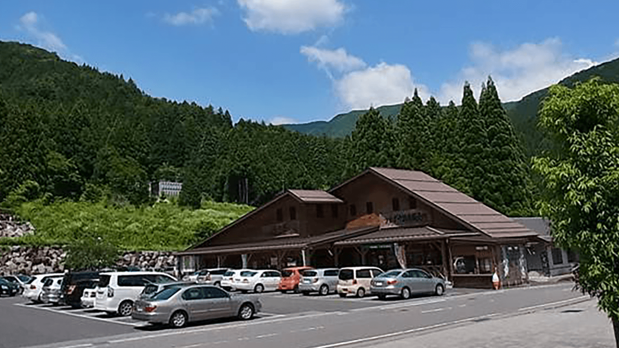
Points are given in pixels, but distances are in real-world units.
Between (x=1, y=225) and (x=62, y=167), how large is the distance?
16844 millimetres

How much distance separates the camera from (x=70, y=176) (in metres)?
75.8

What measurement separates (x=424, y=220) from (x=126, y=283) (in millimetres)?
21580

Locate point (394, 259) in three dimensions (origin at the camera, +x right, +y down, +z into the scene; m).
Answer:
(5.64, 5.68, 42.19)

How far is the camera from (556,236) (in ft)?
31.1

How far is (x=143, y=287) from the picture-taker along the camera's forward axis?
83.0 feet

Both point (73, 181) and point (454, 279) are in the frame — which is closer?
point (454, 279)

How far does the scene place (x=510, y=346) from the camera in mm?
12603

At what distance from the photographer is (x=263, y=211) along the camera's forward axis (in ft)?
166

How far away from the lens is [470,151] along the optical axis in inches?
2440

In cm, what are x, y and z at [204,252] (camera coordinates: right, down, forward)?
(-842, 633, 5113)

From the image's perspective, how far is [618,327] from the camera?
9.28 meters

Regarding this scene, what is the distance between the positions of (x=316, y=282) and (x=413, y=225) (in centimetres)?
1014

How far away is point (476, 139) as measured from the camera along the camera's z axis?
61881 millimetres

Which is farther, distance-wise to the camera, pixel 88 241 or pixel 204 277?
pixel 88 241

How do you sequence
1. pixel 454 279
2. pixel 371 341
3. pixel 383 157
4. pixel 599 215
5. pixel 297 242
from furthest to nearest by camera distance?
pixel 383 157, pixel 297 242, pixel 454 279, pixel 371 341, pixel 599 215

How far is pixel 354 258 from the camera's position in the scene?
4654 centimetres

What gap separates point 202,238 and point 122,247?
928 centimetres

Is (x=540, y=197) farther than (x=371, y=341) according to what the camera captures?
No

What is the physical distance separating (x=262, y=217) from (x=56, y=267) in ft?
59.5

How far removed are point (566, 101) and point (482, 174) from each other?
5300 centimetres

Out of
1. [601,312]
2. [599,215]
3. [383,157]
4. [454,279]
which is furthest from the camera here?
[383,157]

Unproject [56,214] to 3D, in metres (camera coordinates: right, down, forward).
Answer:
(-25.80, 4.15, 64.97)
